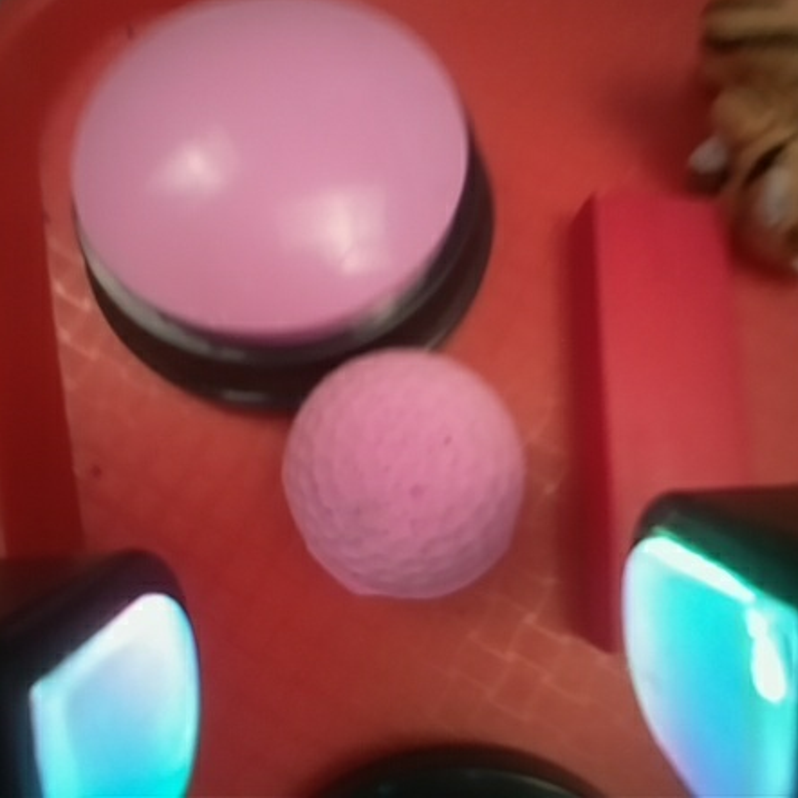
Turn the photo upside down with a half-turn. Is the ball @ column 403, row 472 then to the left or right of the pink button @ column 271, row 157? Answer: Left.
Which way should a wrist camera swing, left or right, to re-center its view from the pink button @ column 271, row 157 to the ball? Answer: Right.
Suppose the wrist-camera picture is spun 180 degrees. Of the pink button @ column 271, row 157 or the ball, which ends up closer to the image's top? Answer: The ball.
